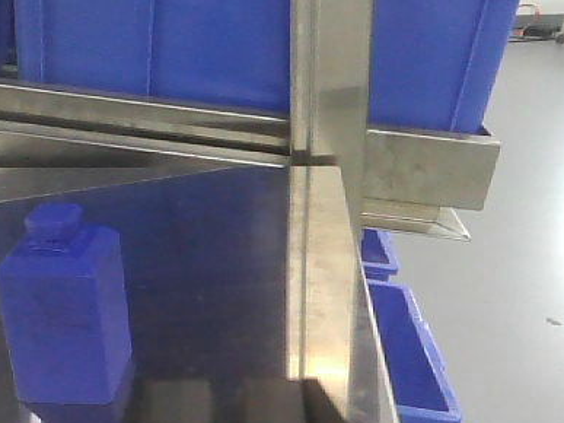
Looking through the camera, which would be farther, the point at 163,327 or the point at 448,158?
the point at 448,158

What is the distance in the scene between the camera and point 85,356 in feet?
1.012

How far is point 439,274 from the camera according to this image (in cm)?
207.1

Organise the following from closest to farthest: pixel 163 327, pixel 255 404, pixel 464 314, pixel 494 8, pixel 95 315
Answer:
pixel 255 404
pixel 95 315
pixel 163 327
pixel 494 8
pixel 464 314

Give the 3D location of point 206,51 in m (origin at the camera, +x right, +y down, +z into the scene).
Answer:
(-0.069, -0.144, 0.653)

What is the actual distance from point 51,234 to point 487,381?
4.875ft

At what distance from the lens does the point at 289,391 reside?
107mm

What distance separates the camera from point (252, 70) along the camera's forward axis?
66.0 centimetres

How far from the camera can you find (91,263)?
29.6cm

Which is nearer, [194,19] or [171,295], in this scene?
[171,295]

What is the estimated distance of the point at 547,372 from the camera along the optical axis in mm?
1660

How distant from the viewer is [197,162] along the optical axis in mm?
621

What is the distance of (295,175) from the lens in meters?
0.591

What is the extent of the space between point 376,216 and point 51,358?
449 mm

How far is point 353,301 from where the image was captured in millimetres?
407

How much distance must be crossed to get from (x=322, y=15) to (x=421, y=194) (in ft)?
0.646

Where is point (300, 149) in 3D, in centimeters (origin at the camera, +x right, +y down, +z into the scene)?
(1.6, -5.2, 61.4)

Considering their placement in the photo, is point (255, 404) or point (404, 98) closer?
point (255, 404)

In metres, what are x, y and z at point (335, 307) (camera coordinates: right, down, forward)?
(0.030, 0.053, 0.400)

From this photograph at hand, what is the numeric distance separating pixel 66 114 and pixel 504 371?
4.310 feet

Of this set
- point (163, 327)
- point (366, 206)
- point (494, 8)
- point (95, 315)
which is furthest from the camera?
point (366, 206)

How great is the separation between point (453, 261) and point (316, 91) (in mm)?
1639

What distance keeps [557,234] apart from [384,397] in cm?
213.2
